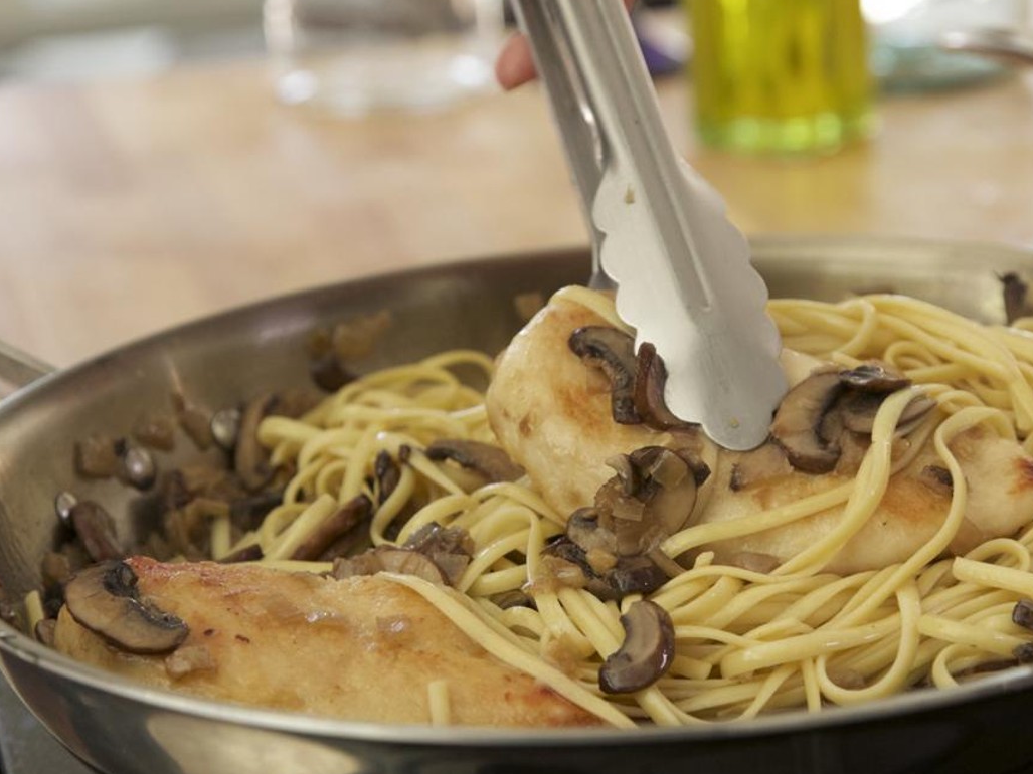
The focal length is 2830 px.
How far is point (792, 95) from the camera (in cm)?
113.2
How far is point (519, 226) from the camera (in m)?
1.067
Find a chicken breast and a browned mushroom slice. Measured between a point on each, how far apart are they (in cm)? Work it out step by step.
Chicken breast: at (589, 437), depth ≈ 64.4 cm
Browned mushroom slice: at (122, 610), depth ≈ 59.5 cm
Offset in the image plane ≈ 10.4 cm
Depth offset = 64.4 - 59.5 = 4.9 cm
Straight-line distance = √(offset in the image plane² + depth offset²) = √(10.4² + 4.9²) = 11.5 cm
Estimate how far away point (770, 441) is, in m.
0.647
